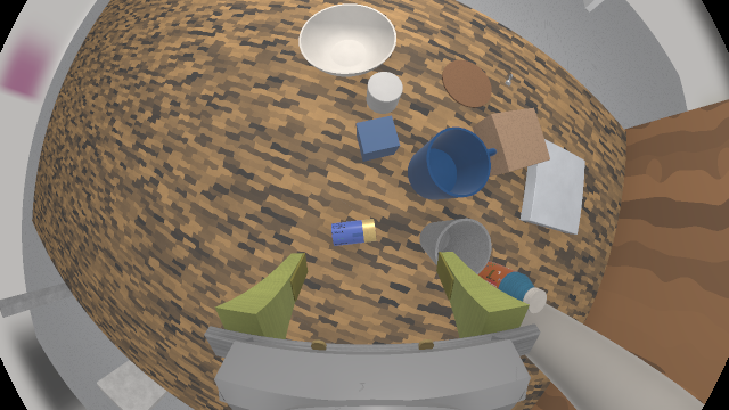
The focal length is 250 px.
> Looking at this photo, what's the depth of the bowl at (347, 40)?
36.7 cm.
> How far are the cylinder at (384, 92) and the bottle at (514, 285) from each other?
31.4 cm.
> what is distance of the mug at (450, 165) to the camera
37.1 cm.
